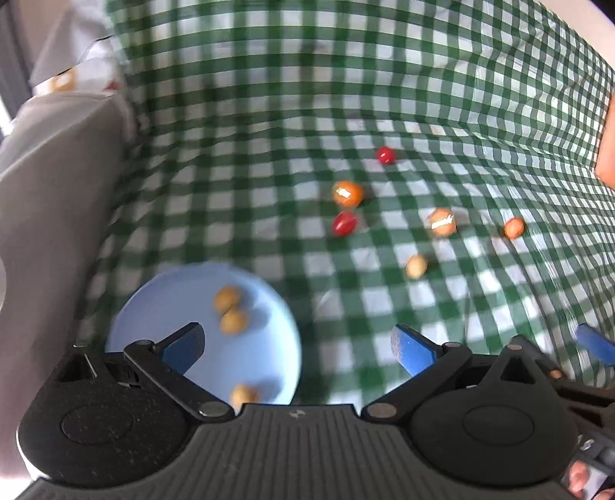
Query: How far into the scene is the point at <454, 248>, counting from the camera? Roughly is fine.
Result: Around 14 inches.
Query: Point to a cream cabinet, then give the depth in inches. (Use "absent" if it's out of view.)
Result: absent
